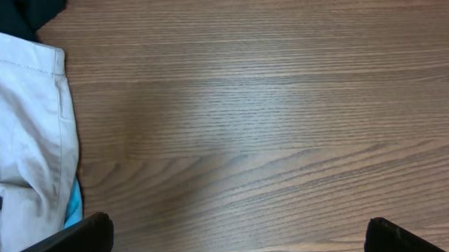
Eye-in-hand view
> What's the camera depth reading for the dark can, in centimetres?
I don't see any dark can in this image.
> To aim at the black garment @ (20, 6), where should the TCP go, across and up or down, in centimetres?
21.9 centimeters left, 7.1 centimeters up
